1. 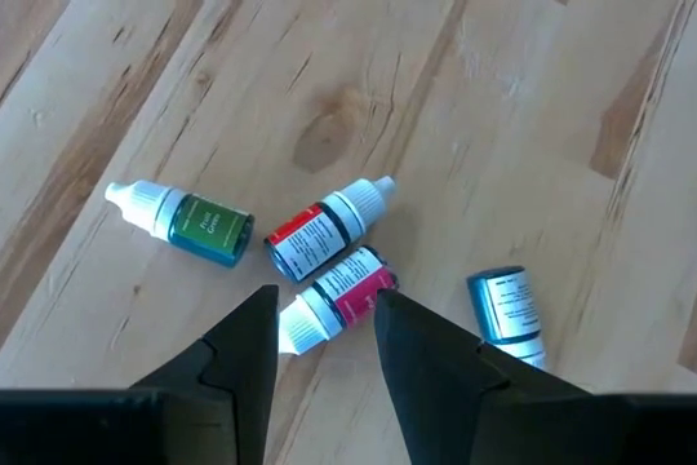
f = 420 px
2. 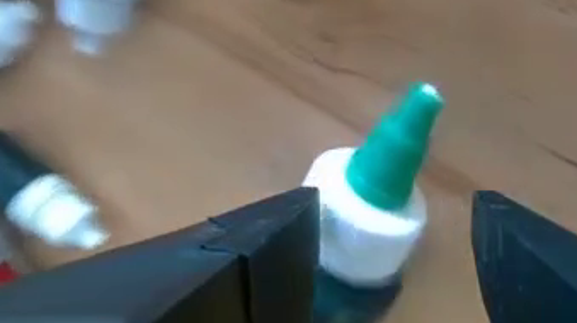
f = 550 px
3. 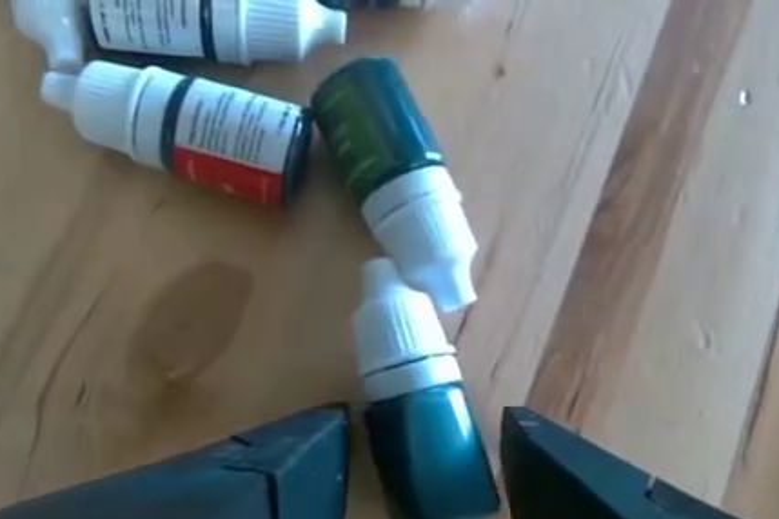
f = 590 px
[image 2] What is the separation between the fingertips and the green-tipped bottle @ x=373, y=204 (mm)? About 11 millimetres straight-line.
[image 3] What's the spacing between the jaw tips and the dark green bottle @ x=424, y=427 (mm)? I estimate 14 millimetres.
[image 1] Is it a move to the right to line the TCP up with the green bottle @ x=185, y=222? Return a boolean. False
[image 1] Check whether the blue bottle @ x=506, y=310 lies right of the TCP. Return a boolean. True
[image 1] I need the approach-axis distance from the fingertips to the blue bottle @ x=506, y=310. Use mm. Around 27 millimetres forward.
